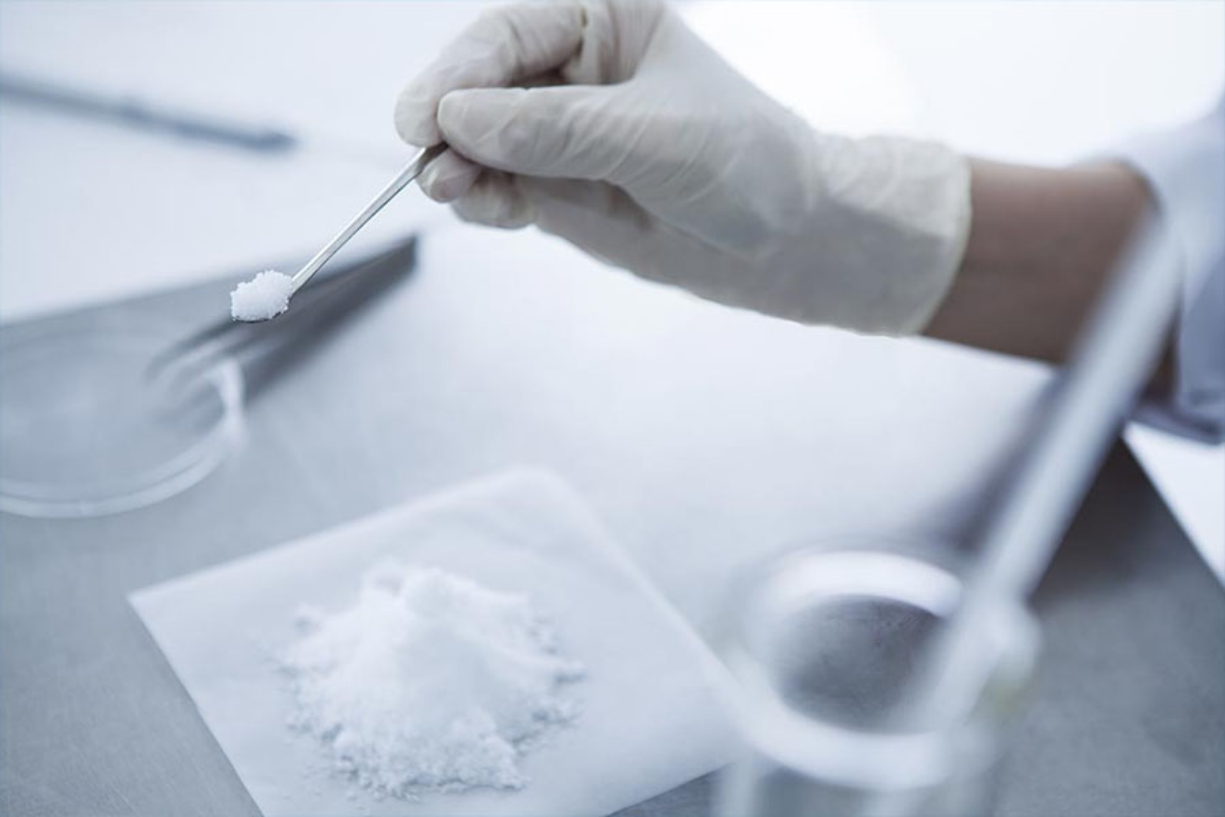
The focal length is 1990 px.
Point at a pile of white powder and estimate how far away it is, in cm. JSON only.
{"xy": [428, 682], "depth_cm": 55.5}
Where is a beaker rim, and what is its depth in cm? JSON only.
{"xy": [854, 740], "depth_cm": 41.1}
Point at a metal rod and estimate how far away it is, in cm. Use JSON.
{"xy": [1055, 466], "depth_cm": 36.4}
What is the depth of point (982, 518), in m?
0.684
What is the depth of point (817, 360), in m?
0.765
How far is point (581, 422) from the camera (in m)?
0.712
